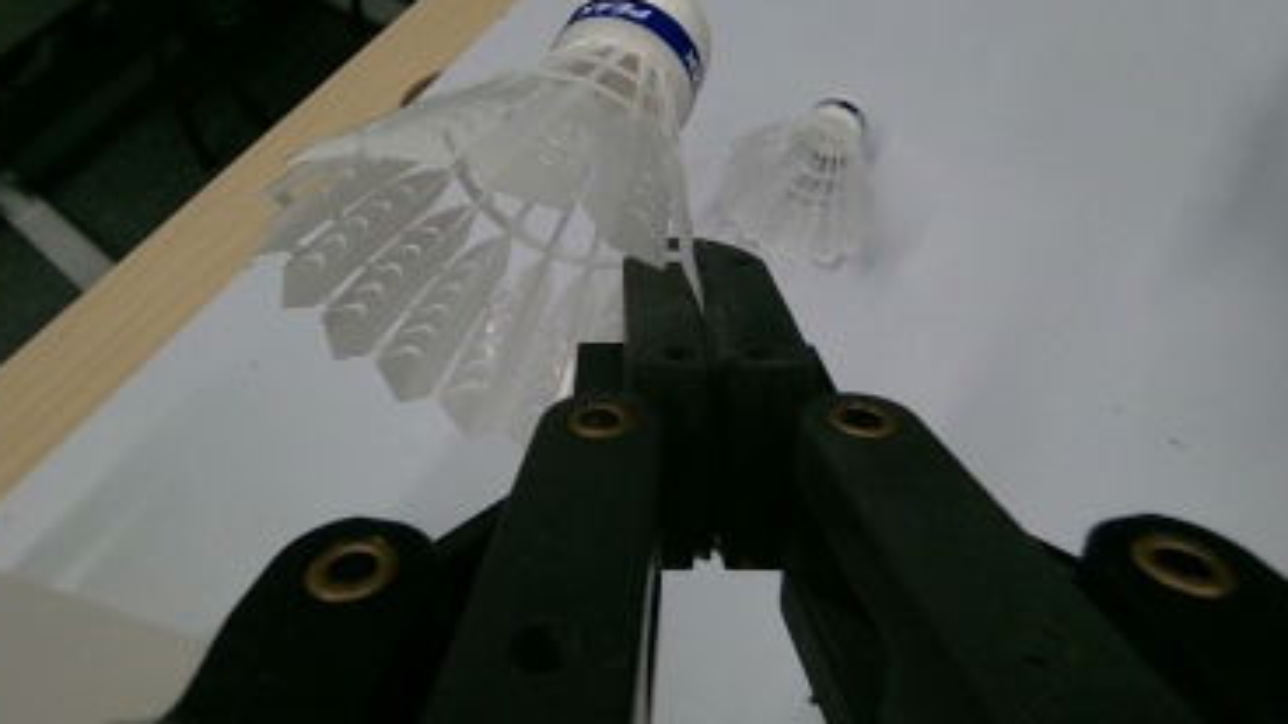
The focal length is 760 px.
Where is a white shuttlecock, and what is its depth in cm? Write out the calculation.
Position in the image: (792, 190)
Edge pixels: (721, 196), (866, 177)
Size in pixels = √((866 - 721)² + (196 - 177)²) = 146 px
True size ≈ 6.5 cm
Distance = focal length · true size / size in pixels = 760 · 6.5 / 146 = 33.8 cm
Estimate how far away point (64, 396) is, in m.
0.368
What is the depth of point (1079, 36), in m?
0.363
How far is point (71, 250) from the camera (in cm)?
132.9
